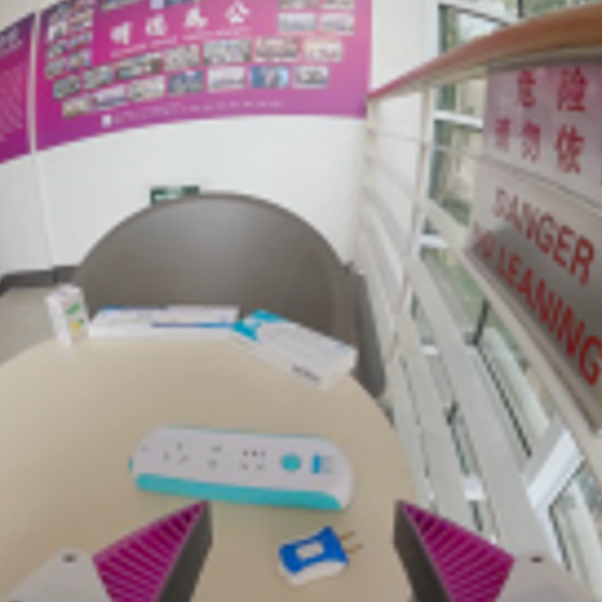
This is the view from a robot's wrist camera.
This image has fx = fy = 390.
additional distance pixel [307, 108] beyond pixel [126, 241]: 36 inches
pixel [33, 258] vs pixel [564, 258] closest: Pixel [564, 258]
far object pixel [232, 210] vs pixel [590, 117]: Pixel [232, 210]
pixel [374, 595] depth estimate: 8 inches
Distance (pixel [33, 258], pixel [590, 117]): 127 inches
